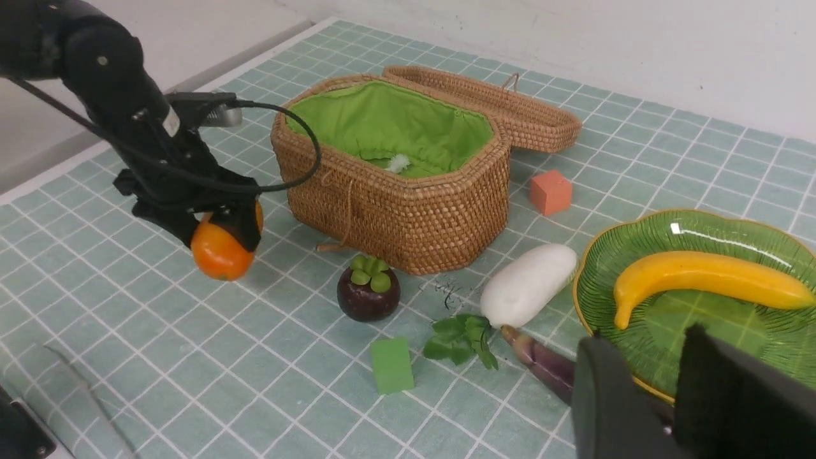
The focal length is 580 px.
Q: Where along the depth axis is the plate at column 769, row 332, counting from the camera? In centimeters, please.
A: About 55.0 centimeters from the camera.
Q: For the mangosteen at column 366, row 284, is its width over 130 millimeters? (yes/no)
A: no
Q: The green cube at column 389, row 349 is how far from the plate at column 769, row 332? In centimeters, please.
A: Somewhere around 35.9 centimeters.
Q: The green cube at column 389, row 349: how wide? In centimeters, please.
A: My estimate is 3.4 centimeters.
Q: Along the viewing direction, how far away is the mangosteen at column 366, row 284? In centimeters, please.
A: Approximately 56.8 centimeters.
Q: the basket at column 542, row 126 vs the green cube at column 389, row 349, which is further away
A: the basket
